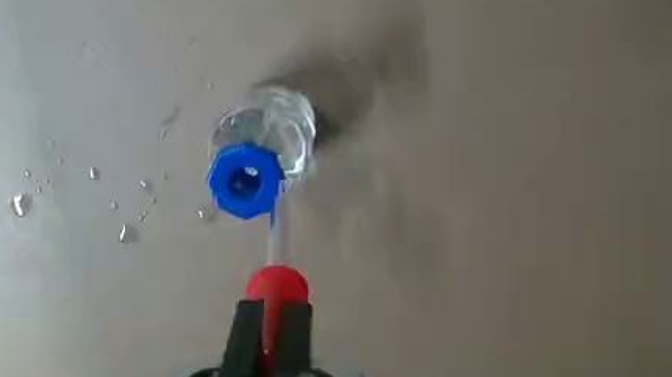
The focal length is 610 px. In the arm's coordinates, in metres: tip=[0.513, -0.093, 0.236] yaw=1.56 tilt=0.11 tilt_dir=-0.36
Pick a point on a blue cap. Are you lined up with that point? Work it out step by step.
Blue cap: at (247, 175)
Spot straight below the gripper: (307, 148)
Error right in the image ≈ -0.027 m
Error up in the image ≈ -0.003 m
Image right, in the arm's axes = (cos(yaw), sin(yaw)) = (cos(1.56), sin(1.56)) = (0.011, 1.000)
Image up, in the arm's axes = (-sin(yaw), cos(yaw)) = (-1.000, 0.011)
Move = error right × image right + error up × image up = -0.027 × (0.011, 1.000) + (-0.003) × (-1.000, 0.011) = (0.003, -0.027) m
Target = tip + move = (0.513, -0.093) + (0.003, -0.027) = (0.516, -0.120) m
Length of the move = √(0.003² + (-0.027)²) = 0.027 m
Lined up (within 0.02 m)? 0.027 ≥ 0.02, so no
